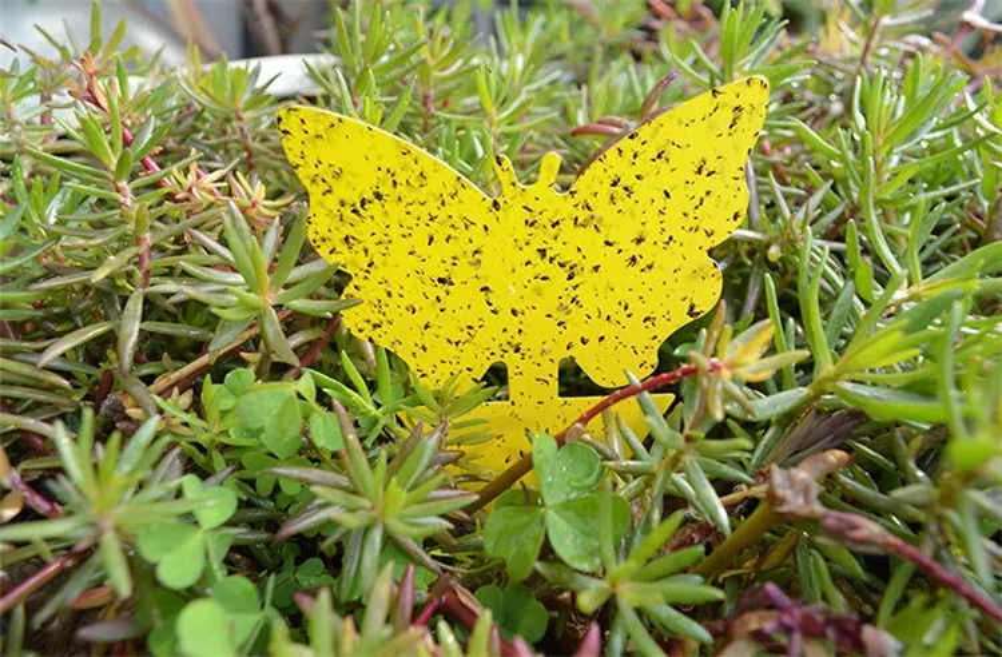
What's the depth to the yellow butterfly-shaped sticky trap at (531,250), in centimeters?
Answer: 29.6 centimeters
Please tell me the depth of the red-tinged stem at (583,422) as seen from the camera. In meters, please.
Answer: 0.283 meters
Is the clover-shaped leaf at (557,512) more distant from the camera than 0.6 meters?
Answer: no
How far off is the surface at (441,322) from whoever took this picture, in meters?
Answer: 0.302 meters
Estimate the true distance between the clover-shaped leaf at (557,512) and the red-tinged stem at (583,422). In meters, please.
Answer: 0.022 meters
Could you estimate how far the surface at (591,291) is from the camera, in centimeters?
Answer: 30.1 centimeters
